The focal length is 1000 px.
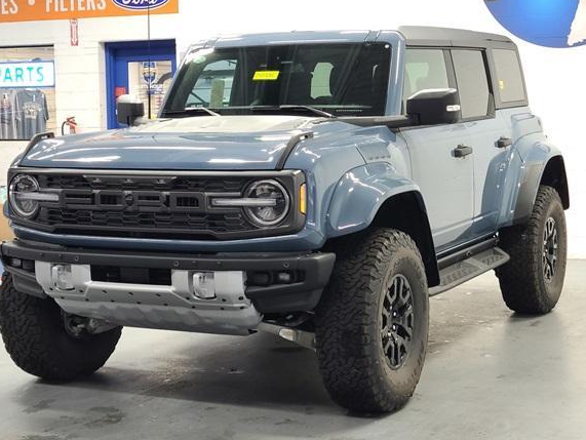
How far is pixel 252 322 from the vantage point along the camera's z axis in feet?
13.6

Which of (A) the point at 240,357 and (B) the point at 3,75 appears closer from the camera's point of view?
(A) the point at 240,357

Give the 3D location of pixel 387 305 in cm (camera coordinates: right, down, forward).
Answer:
(41, 37, 440)

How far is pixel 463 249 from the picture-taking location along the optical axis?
5689mm

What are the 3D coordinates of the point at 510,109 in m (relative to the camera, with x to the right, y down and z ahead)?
(1.39, -0.71, 6.40)

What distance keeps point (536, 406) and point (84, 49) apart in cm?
829

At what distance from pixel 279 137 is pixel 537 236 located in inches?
104

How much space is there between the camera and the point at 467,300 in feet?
23.4

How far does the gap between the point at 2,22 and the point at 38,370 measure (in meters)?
8.03

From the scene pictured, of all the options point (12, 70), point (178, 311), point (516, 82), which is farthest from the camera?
point (12, 70)

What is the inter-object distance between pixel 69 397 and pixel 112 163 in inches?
48.0

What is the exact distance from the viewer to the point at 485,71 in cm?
621

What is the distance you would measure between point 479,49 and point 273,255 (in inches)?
110

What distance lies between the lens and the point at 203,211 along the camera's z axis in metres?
4.05

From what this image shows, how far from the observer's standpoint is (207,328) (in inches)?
167

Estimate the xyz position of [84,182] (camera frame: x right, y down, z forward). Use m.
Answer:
(-0.90, -0.16, 4.30)

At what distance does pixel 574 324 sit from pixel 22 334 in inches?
133

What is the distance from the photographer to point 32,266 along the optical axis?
176 inches

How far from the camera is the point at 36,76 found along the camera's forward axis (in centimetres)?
1197

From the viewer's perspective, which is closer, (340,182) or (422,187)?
(340,182)

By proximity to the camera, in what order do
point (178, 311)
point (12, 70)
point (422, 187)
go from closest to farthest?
point (178, 311)
point (422, 187)
point (12, 70)

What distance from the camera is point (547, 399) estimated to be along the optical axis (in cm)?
459
